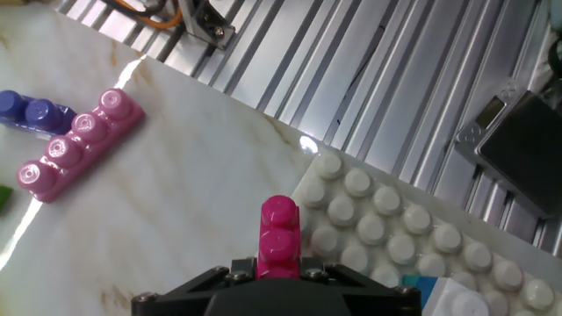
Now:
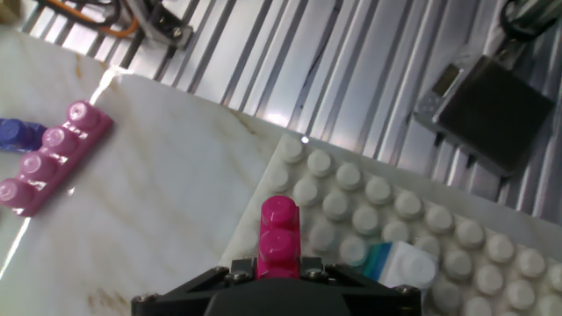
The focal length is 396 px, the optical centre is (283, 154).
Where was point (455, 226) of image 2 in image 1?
[492, 266]
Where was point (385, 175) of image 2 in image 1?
[423, 204]
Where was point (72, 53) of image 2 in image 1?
[108, 40]
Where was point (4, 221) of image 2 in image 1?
[19, 206]
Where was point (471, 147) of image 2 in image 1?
[511, 184]
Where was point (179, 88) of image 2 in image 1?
[215, 88]
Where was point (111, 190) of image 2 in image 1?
[135, 185]
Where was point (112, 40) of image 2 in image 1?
[151, 31]
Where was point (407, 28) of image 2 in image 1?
[454, 55]
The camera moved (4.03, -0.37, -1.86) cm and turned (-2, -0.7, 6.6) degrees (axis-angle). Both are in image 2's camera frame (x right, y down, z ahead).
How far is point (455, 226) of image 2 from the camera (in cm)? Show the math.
Same point in image 1: (492, 266)
Lens distortion: small
Without the rotation = (492, 266) rotated by (2, 0.7, -6.6) degrees = (507, 227)
Disparity in x = 507 - 455 = 52 px
Pixels from centre = 507 - 283 = 224 px
Depth = (focal length * move right - pixels from centre * move ahead) / disparity = (396 * 4.03 - 224 * (-1.86)) / 52 = (1595.88 - (-416.64)) / 52 = 2012.52 / 52 = 38.7 cm
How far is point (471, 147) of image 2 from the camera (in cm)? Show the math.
Same point in image 1: (511, 184)
Lens distortion: small
Without the rotation = (511, 184) rotated by (2, 0.7, -6.6) degrees = (518, 143)
Disparity in x = 518 - 471 = 47 px
Pixels from centre = 518 - 283 = 235 px
Depth = (focal length * move right - pixels from centre * move ahead) / disparity = (396 * 4.03 - 235 * (-1.86)) / 47 = (1595.88 - (-437.1)) / 47 = 2032.98 / 47 = 43.3 cm
